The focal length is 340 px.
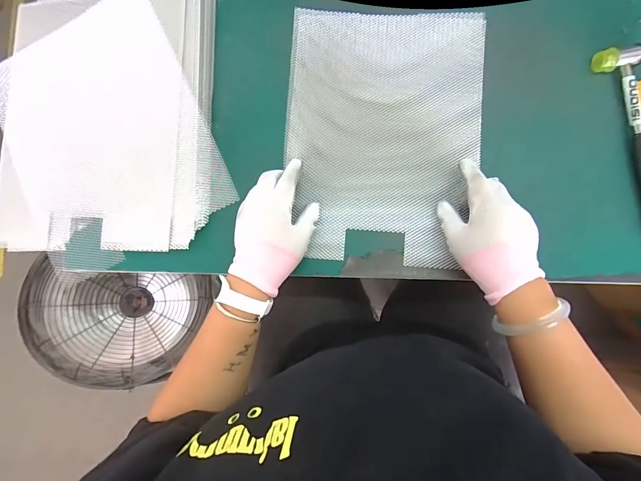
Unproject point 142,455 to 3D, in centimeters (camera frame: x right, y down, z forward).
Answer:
(-12.2, 14.8, 23.7)

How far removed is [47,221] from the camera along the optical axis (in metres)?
0.452

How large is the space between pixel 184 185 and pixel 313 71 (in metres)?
0.223

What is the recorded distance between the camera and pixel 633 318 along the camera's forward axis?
93.8cm

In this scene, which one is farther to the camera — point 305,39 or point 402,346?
point 305,39

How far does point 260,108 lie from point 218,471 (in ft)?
1.485

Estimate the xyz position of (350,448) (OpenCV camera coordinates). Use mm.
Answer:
(21, 138, 225)

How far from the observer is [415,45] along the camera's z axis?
44.8 centimetres

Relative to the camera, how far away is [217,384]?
387mm

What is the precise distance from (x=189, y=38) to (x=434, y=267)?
0.432 meters

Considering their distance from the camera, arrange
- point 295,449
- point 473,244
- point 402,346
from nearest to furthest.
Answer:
point 295,449 → point 402,346 → point 473,244

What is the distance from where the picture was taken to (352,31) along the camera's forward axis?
1.476 feet

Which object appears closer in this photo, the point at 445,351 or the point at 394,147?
the point at 445,351

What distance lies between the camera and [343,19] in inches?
17.69

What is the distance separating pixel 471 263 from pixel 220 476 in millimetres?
302

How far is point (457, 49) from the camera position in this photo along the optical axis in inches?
17.38

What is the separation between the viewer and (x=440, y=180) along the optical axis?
1.434ft

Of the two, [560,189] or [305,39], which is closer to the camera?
[305,39]

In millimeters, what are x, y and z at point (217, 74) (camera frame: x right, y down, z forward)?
(-142, -232, 482)

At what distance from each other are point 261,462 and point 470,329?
44.1 cm

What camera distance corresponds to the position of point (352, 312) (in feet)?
2.078

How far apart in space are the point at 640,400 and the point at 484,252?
26.17 inches

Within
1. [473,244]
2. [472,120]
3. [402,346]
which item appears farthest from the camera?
[472,120]
